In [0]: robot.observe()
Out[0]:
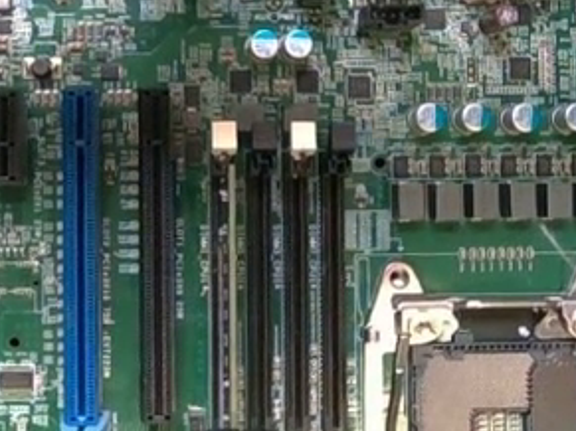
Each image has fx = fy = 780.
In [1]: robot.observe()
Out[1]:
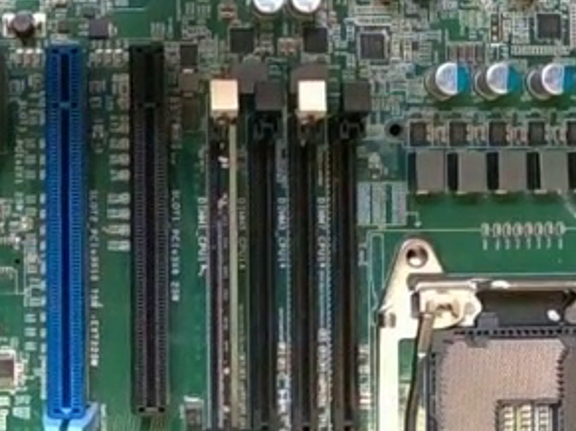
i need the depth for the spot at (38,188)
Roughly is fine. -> 7 in
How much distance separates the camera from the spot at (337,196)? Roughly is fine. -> 8 in
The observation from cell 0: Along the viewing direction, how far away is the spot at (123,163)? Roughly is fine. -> 8 in
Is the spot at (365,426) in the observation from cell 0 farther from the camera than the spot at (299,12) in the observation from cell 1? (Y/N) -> Y
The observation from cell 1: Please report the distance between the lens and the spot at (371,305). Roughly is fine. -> 8 in
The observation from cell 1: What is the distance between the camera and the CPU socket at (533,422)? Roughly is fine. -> 8 in
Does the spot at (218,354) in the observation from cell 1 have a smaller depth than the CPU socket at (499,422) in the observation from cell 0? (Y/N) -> Y
